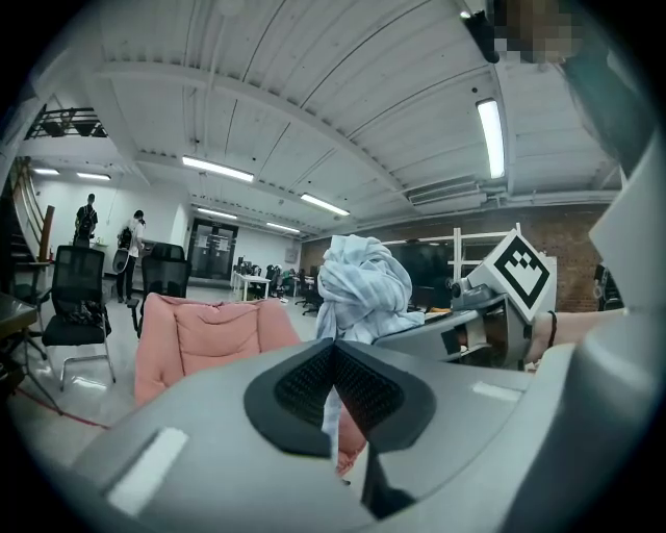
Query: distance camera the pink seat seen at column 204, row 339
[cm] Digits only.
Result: 49.7
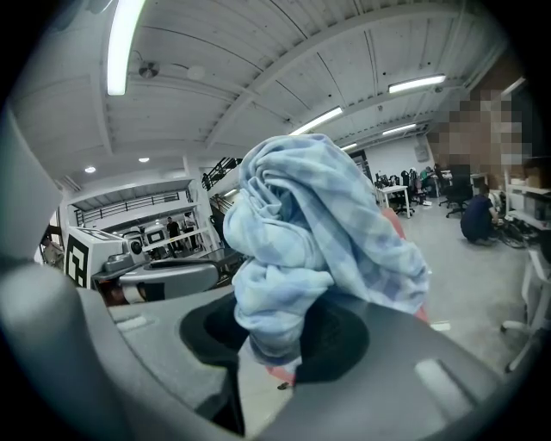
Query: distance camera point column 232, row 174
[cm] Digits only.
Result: 521.9
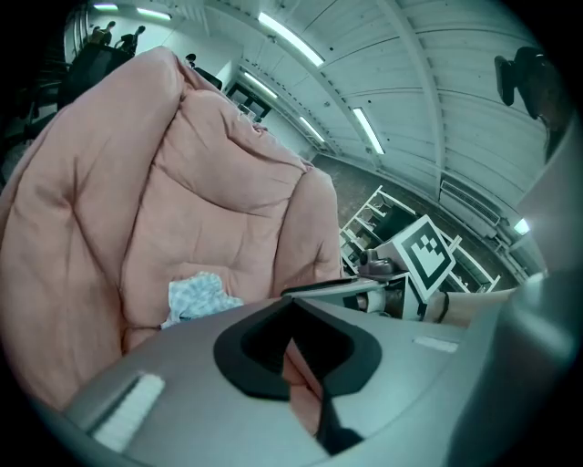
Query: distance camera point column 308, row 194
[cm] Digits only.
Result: 42.1
